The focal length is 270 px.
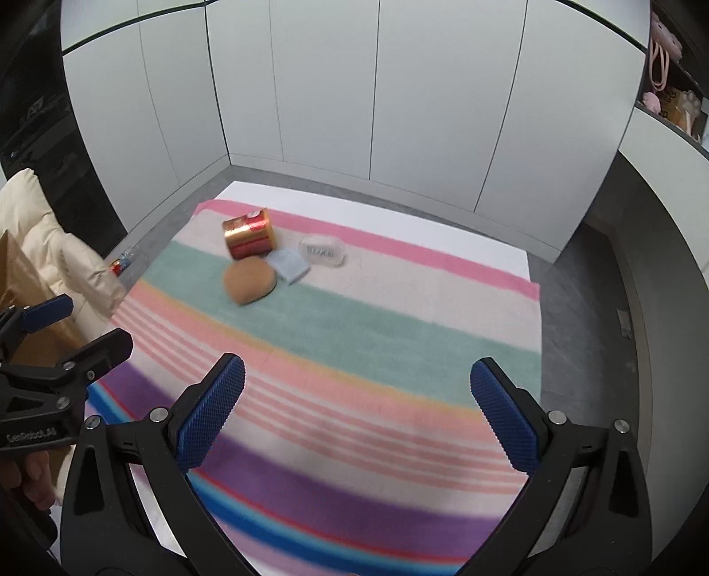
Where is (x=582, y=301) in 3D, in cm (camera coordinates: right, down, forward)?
(96.0, 9.8, 85.4)

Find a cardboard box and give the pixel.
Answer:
(26, 292)

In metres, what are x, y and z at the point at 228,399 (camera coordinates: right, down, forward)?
(-0.049, 0.047, 0.089)

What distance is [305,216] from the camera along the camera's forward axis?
0.399 m

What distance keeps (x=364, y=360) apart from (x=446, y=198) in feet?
3.088

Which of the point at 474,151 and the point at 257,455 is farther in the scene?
the point at 474,151

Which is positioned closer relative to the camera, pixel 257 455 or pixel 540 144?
pixel 257 455

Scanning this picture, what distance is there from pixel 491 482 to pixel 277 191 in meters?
0.508

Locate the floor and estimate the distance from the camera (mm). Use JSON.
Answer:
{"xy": [161, 227], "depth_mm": 1069}

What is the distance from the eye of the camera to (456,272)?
1.108 ft

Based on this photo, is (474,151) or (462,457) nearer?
(462,457)

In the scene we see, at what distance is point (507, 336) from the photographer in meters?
0.279

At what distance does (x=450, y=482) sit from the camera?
0.608 ft

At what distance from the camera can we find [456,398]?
0.238 metres

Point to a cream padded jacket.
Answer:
(48, 239)

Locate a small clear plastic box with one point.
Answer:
[322,251]

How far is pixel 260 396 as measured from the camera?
0.235m

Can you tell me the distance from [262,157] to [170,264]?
115.4 cm

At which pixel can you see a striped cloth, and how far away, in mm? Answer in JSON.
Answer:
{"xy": [354, 363], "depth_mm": 262}

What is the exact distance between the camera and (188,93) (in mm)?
903

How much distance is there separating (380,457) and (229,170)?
1579 mm

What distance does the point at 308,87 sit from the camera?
0.895 m
